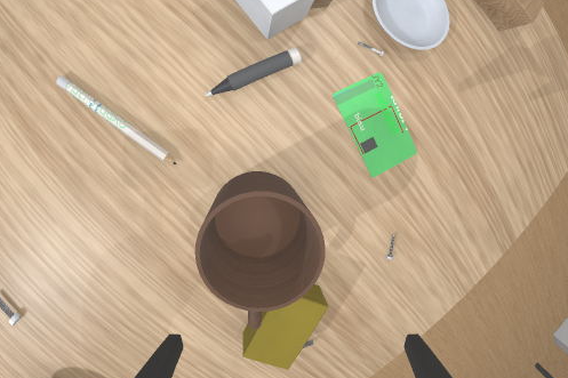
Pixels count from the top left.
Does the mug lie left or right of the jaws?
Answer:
left
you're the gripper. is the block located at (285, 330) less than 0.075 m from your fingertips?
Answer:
no
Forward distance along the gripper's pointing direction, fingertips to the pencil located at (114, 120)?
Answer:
~0.166 m
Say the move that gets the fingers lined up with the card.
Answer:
right 0.074 m and up 0.067 m
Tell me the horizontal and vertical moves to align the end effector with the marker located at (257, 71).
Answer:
left 0.030 m and up 0.110 m
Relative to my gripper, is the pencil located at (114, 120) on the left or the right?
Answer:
left
